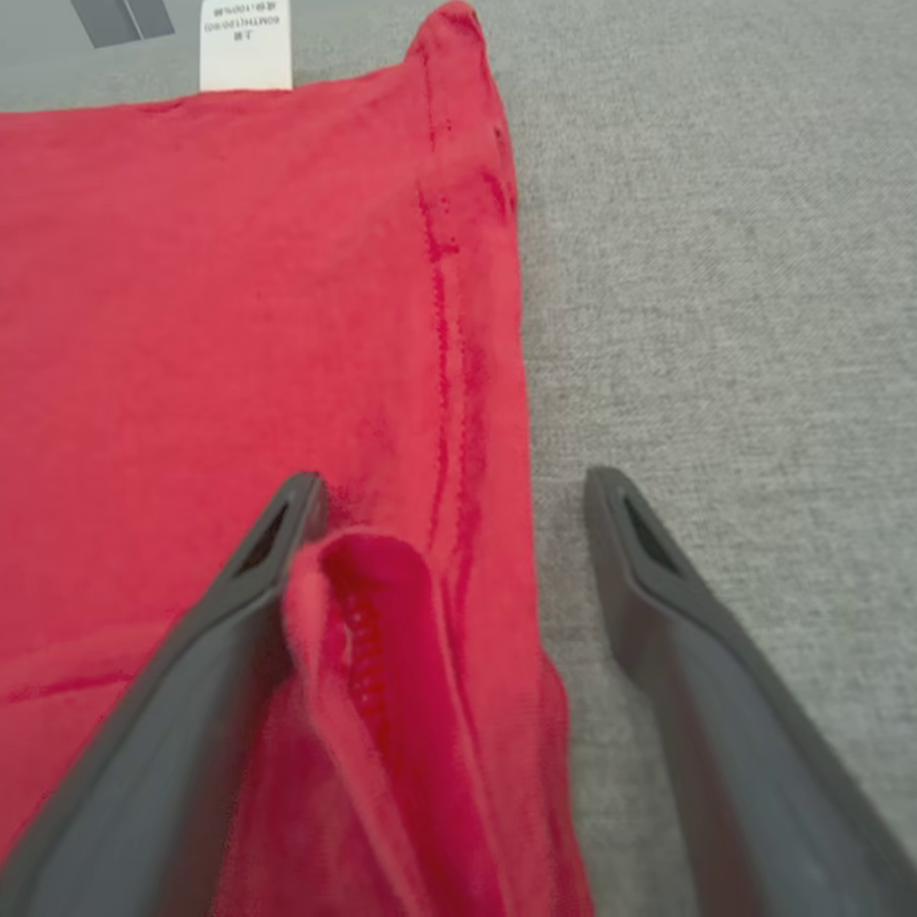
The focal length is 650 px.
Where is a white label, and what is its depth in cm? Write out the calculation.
Location: (245, 17)
Endpoints: (201, 39), (289, 37)
Size in the image = sqrt((289 - 201)**2 + (39 - 37)**2) = 88 px
Actual size ~ 2.7 cm
Depth = focal length * actual size / size in the image = 650 * 2.7 / 88 = 19.9 cm
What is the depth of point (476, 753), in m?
0.079
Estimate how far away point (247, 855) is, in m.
0.078
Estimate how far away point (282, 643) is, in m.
0.084
